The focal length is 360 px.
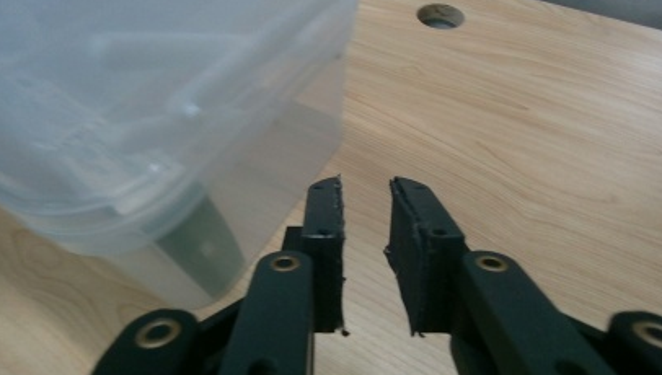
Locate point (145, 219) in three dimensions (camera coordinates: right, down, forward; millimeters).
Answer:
(-63, 11, 121)

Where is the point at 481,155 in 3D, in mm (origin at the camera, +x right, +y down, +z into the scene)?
(112, -24, 260)

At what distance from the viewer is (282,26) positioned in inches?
5.92

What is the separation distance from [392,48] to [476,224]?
0.197 m

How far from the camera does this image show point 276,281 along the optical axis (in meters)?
0.065

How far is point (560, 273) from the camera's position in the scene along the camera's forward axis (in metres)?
0.208

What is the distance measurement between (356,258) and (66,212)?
0.489 feet

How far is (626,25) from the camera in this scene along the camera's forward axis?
35.4 cm

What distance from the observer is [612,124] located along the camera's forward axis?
0.907 ft

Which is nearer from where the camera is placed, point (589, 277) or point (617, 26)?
point (589, 277)

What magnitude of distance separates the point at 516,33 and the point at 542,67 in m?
0.056

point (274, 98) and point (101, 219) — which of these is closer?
point (101, 219)

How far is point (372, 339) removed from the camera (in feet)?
0.623

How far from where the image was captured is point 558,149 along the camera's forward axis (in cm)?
26.3

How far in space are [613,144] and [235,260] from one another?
0.286 m

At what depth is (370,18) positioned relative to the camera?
0.370m

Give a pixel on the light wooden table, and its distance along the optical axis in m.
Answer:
[519, 136], 0.271 m

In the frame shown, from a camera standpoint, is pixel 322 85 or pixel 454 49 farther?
pixel 454 49
